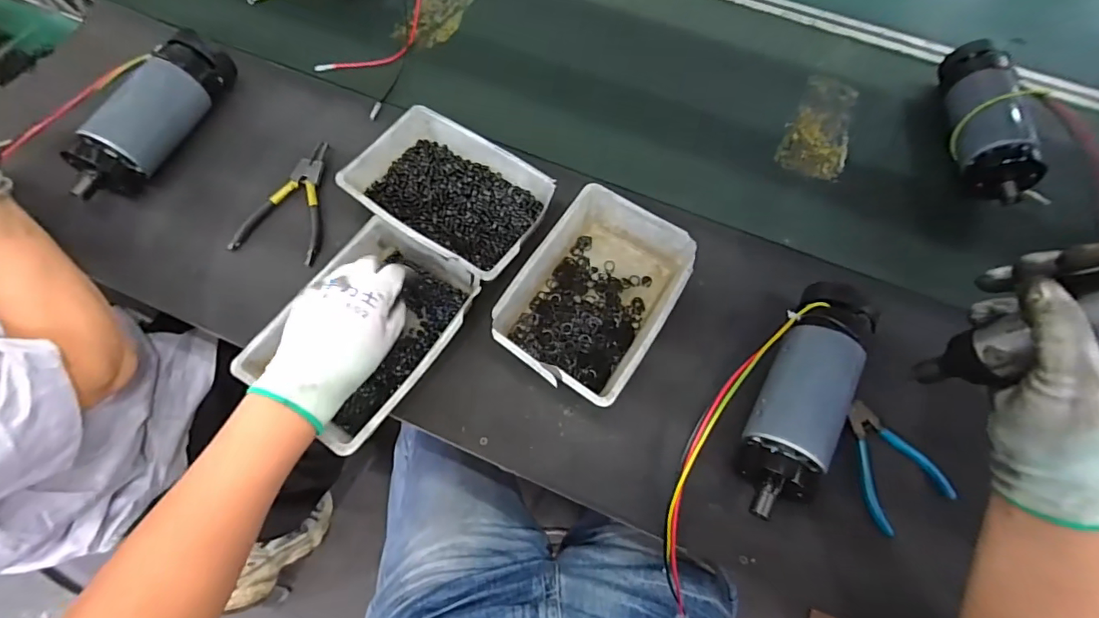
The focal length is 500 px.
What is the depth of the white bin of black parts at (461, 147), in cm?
56.2
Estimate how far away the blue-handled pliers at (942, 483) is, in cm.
47.3
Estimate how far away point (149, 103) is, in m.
0.55
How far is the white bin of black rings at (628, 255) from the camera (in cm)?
51.5
